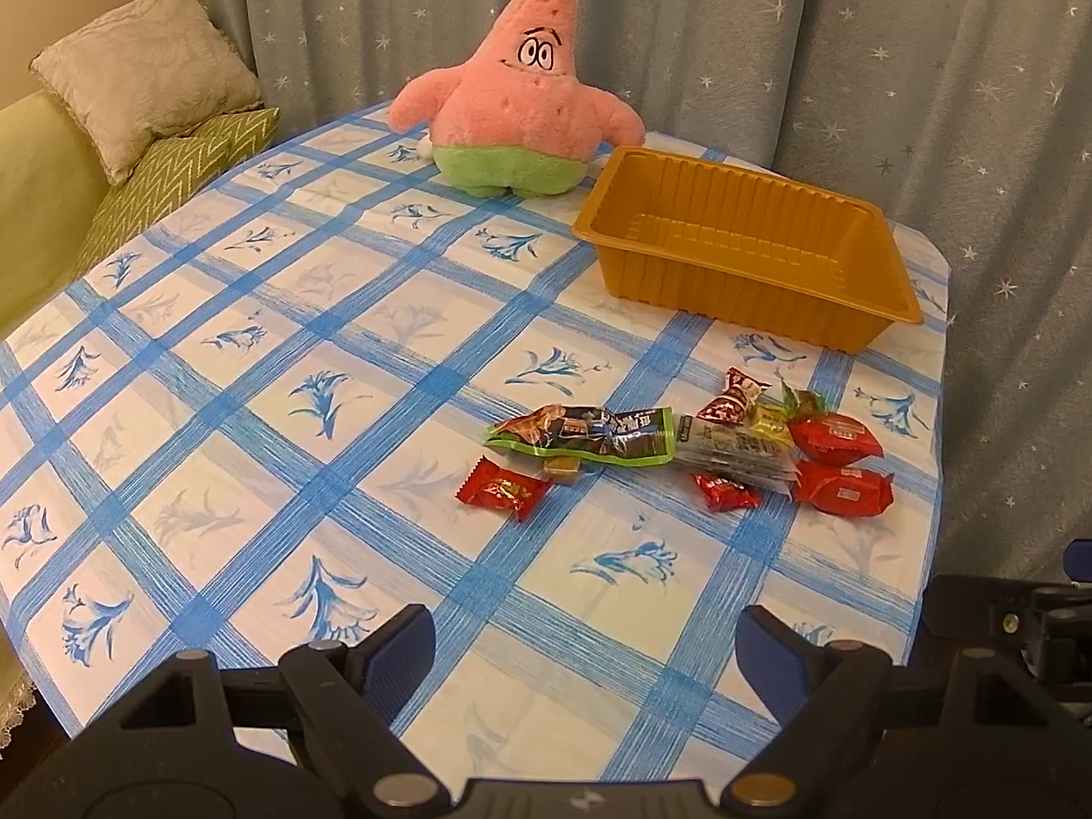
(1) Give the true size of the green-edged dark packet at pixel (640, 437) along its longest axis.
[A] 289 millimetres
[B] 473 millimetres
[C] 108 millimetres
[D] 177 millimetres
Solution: C
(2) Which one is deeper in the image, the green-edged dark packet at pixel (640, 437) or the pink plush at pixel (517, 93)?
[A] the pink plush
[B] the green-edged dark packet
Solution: A
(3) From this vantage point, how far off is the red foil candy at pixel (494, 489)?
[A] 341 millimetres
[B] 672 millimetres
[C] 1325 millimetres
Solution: A
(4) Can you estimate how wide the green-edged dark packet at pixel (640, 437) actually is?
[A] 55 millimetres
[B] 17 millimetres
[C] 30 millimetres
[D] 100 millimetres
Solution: C
